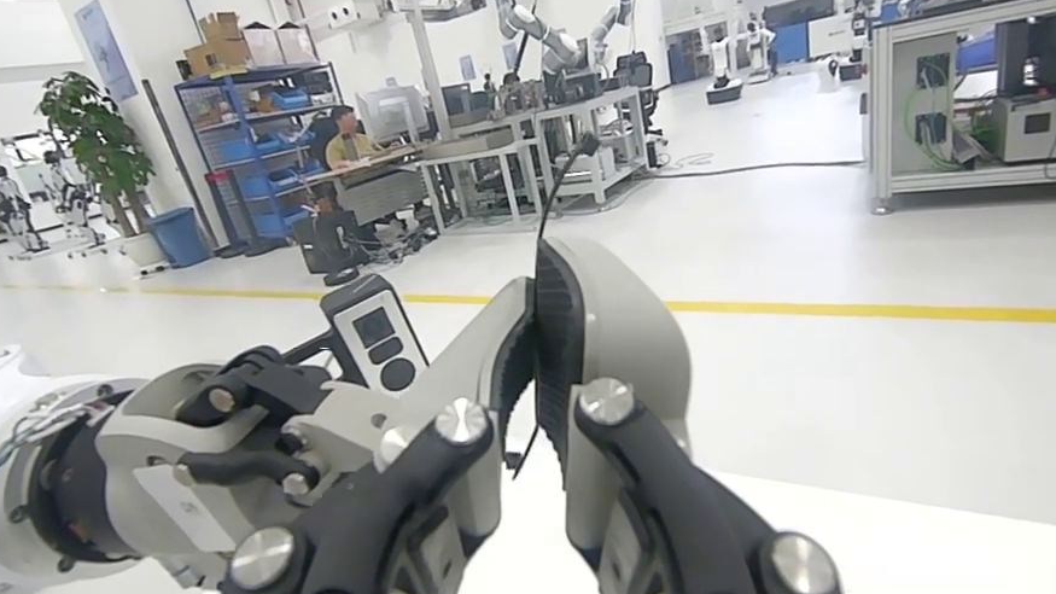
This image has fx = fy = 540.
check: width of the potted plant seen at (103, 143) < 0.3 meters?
no
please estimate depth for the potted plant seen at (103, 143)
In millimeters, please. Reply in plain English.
Seen from the camera, the potted plant seen at (103, 143) lies at a depth of 4173 millimeters.
